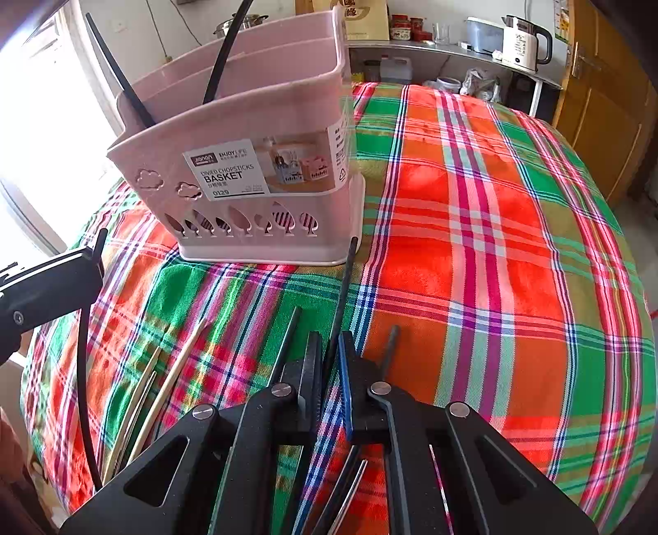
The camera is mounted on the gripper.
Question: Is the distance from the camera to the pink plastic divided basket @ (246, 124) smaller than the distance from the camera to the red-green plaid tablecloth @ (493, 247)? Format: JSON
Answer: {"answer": true}

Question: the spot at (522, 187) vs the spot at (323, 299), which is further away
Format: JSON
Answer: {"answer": "spot at (522, 187)"}

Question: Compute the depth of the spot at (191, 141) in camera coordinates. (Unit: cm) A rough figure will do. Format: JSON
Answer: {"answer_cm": 9}

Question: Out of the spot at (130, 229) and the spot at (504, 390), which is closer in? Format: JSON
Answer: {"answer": "spot at (504, 390)"}

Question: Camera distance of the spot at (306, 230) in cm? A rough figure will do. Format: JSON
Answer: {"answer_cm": 14}

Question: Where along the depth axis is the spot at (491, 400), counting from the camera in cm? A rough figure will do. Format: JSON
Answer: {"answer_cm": 10}

